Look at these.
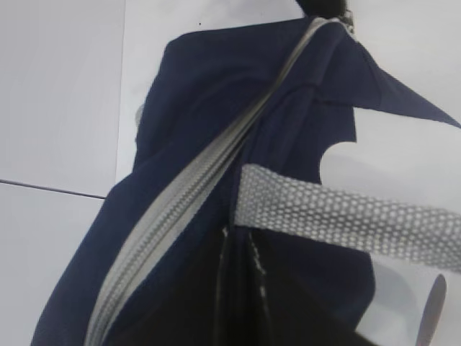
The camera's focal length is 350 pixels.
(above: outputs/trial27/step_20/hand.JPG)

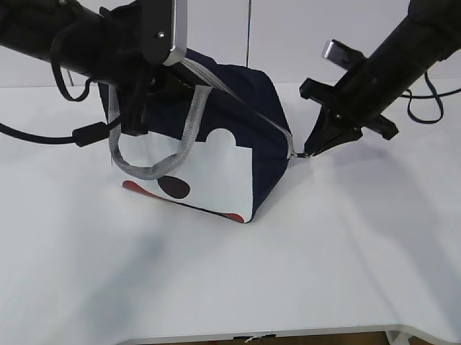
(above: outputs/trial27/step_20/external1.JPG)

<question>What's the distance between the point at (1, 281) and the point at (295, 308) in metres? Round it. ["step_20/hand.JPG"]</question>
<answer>~0.40 m</answer>
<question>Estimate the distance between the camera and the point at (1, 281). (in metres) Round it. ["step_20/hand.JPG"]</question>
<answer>About 0.37 m.</answer>
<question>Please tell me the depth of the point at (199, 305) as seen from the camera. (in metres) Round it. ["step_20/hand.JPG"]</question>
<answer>Approximately 0.08 m.</answer>
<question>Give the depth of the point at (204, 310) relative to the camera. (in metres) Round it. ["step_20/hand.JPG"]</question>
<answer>0.08 m or so.</answer>
